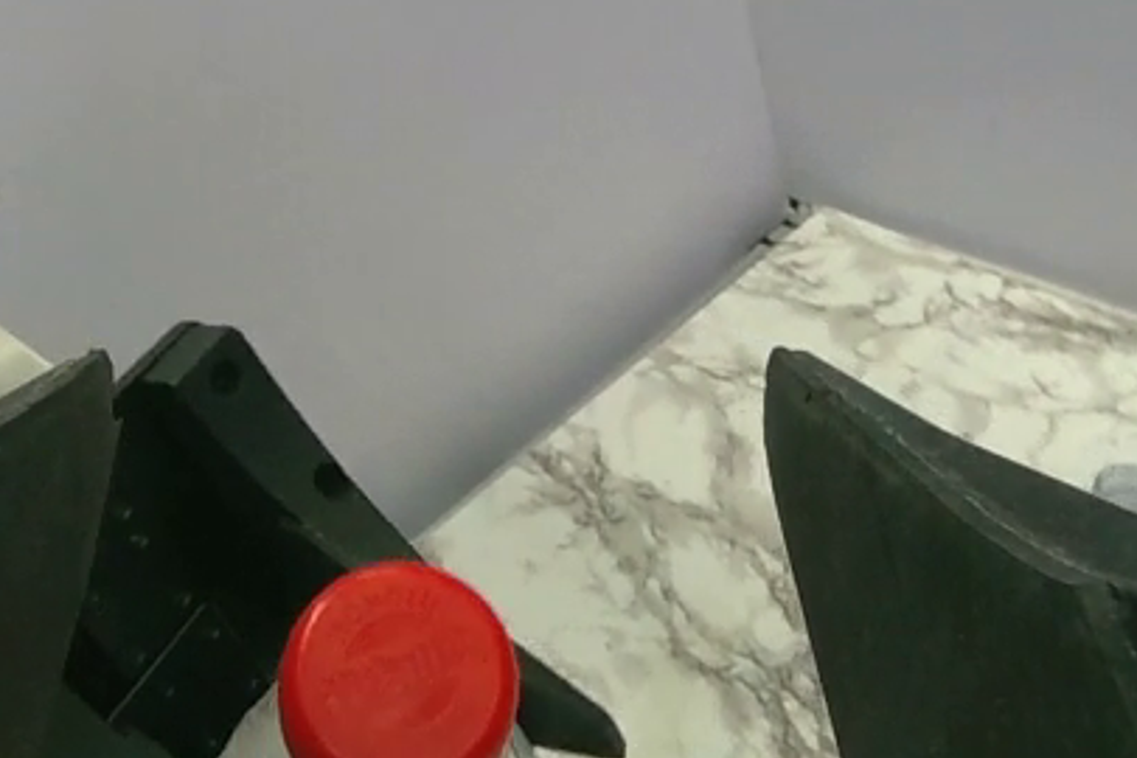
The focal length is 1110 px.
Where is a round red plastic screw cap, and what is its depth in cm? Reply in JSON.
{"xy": [397, 700], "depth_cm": 14.1}
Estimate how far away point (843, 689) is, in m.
0.11
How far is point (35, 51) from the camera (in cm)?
59.9
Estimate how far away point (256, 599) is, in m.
0.25
